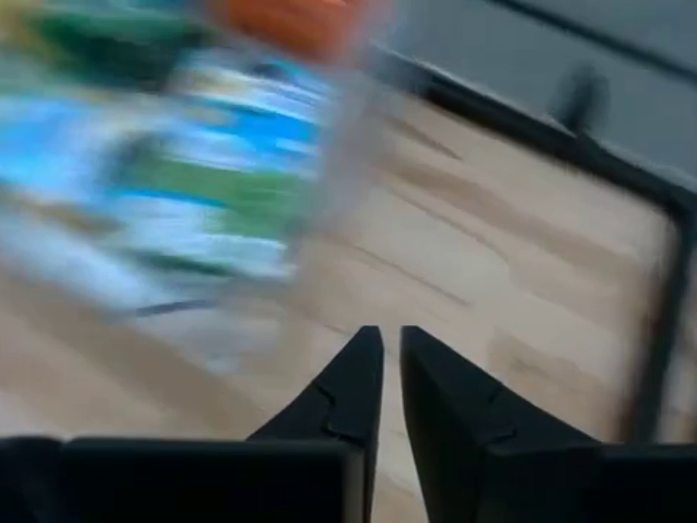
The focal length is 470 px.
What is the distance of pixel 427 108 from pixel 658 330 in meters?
0.289

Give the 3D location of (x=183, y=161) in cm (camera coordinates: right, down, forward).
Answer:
(-9.3, -5.6, 26.3)

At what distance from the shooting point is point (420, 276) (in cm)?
39.7

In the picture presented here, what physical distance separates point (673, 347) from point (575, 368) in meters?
0.086

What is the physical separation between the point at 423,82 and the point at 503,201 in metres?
0.147

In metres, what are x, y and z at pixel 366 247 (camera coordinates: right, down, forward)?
(0.015, -0.012, 0.404)

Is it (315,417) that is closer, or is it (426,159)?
(315,417)

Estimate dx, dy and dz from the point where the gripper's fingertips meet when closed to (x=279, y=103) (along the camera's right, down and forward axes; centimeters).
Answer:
(-5.2, -11.5, 17.6)

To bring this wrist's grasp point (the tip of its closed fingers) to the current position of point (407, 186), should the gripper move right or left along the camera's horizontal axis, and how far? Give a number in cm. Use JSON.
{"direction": "right", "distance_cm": 4.4}

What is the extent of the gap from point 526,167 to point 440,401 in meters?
0.425

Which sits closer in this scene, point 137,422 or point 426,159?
point 137,422

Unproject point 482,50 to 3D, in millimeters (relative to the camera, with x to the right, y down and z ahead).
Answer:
(148, -233, 519)

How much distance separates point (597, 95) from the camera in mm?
472

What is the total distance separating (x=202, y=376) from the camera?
349 mm

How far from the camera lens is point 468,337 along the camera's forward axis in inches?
14.89

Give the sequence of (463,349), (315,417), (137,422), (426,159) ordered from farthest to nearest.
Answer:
(426,159), (463,349), (137,422), (315,417)

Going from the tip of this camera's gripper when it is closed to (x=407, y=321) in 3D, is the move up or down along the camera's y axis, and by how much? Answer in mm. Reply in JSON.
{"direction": "down", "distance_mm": 30}

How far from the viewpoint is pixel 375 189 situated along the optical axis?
429 mm

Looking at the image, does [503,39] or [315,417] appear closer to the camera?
[315,417]

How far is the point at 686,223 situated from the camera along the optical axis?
43.3 cm

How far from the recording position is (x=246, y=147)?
0.891ft

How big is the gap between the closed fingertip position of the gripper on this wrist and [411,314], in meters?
0.277

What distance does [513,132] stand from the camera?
457mm

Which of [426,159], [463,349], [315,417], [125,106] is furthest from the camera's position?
[426,159]

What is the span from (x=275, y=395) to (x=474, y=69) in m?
0.388

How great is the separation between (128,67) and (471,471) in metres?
0.309

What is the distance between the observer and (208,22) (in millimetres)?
304
